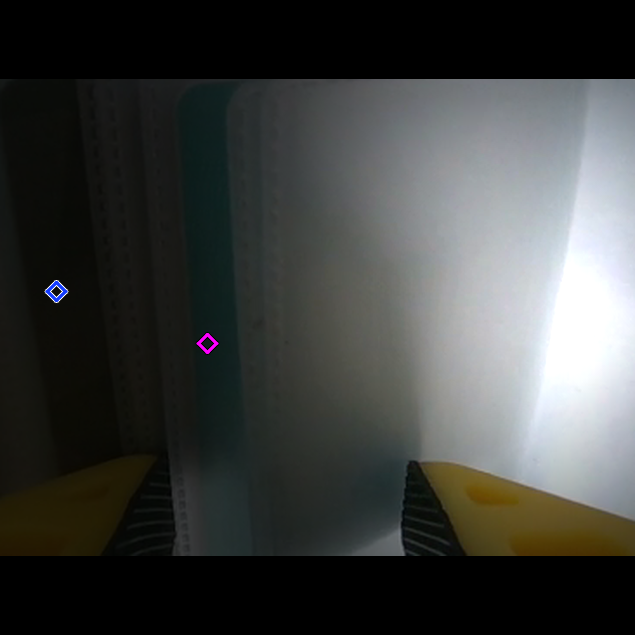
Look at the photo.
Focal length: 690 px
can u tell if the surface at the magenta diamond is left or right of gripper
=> Left
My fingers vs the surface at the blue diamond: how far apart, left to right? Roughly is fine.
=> 0.03 metres to the left
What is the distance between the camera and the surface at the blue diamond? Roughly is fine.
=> ~0.08 metres
